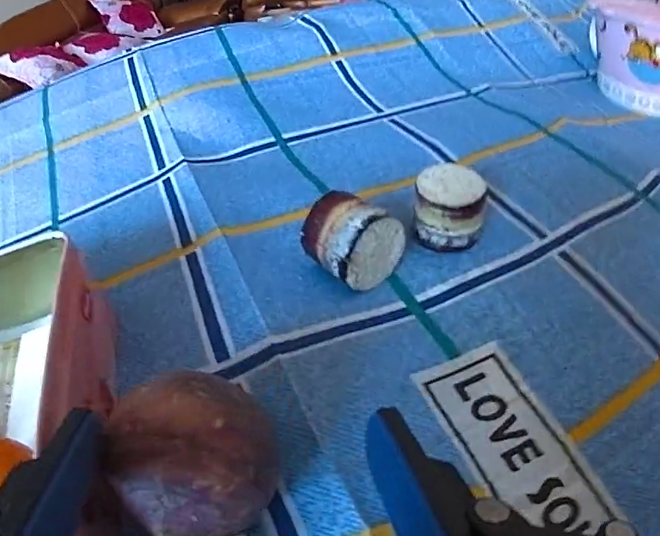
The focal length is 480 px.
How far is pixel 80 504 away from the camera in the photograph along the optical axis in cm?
8.1

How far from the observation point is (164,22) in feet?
9.176

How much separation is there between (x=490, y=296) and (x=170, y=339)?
0.432ft

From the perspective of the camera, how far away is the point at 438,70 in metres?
0.358

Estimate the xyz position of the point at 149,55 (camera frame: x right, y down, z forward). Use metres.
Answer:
(-0.139, -0.177, 0.341)

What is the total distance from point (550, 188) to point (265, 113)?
19.0 centimetres

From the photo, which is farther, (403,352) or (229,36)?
(229,36)

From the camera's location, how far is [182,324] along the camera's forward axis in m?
0.187

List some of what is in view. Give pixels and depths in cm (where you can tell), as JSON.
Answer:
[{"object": "pink cartoon cup", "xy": [640, 54]}, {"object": "brown-purple round fruit", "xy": [191, 456], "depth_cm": 10.4}, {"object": "pink tin box", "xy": [61, 384], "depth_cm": 12.0}]

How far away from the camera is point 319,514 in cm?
12.1

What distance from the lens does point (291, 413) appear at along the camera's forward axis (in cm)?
14.9

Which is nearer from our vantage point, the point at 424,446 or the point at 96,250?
the point at 424,446

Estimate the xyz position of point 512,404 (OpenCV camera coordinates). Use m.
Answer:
(0.064, 0.044, 0.149)

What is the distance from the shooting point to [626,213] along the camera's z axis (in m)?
0.214

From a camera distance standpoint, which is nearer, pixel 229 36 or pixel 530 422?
pixel 530 422

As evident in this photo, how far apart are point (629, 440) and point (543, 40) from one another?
1.269 ft

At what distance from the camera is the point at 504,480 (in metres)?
0.129
